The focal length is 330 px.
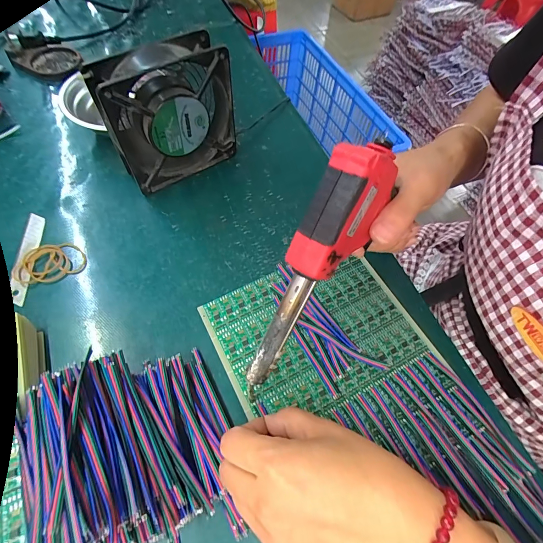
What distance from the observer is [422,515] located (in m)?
0.161

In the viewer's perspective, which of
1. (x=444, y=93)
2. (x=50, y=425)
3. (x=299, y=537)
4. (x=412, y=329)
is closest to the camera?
(x=299, y=537)

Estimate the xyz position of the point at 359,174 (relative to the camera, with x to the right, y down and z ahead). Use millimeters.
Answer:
(50, -55, 184)

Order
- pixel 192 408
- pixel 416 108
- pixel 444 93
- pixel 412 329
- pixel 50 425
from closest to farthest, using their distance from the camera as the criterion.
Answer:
pixel 50 425
pixel 192 408
pixel 412 329
pixel 444 93
pixel 416 108

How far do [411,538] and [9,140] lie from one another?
0.521m

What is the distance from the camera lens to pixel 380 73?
1475mm

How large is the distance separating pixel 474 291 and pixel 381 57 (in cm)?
151.9

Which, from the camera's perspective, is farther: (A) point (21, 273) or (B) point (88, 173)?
(B) point (88, 173)

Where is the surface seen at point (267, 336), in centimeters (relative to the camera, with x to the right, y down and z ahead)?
(-0.2, 4.4, 22.1)

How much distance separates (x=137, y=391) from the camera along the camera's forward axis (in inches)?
8.93

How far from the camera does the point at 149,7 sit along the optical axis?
21.34 inches

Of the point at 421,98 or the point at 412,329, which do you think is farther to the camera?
the point at 421,98

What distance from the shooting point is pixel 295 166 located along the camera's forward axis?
387 millimetres

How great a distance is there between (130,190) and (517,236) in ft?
1.153

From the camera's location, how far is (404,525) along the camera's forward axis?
0.526 ft

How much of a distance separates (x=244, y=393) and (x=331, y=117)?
1111 mm

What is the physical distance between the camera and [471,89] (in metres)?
1.158

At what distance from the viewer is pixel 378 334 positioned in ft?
0.933

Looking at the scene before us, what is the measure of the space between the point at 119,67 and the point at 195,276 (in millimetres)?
190

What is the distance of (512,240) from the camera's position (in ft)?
0.727

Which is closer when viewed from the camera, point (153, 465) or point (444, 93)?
point (153, 465)

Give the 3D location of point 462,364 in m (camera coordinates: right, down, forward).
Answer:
(0.161, 0.079, 0.274)

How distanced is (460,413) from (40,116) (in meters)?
0.555
